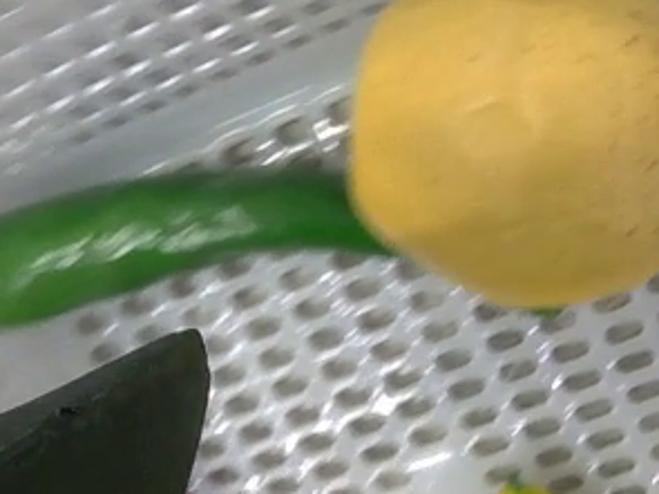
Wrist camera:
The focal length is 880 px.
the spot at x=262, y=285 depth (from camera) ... 0.254 metres
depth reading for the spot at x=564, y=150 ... 0.156 metres
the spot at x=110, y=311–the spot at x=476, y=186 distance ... 0.139 metres
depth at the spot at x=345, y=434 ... 0.259 metres
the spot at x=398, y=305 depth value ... 0.246 metres
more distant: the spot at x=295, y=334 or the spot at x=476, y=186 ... the spot at x=295, y=334
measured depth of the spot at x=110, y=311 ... 0.266 metres
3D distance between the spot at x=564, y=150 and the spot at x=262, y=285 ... 0.119 metres
